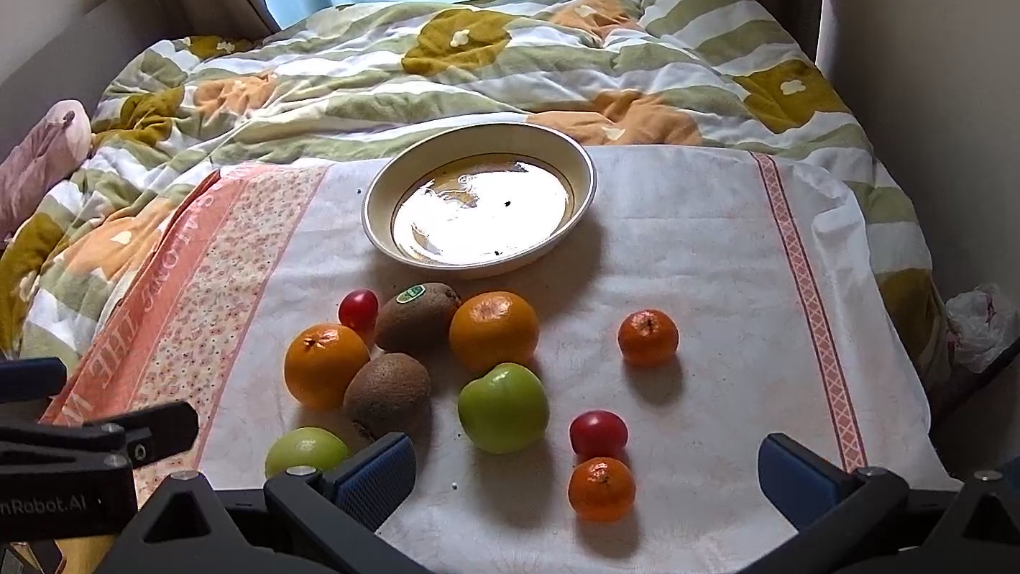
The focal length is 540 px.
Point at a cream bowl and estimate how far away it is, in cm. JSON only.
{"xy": [485, 198], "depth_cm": 46.5}
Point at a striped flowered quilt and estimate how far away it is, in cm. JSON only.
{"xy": [684, 62], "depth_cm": 91.9}
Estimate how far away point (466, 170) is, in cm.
49.3
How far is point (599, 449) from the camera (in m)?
0.303
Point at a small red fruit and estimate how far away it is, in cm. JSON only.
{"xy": [596, 432], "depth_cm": 30.5}
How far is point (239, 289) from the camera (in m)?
0.417
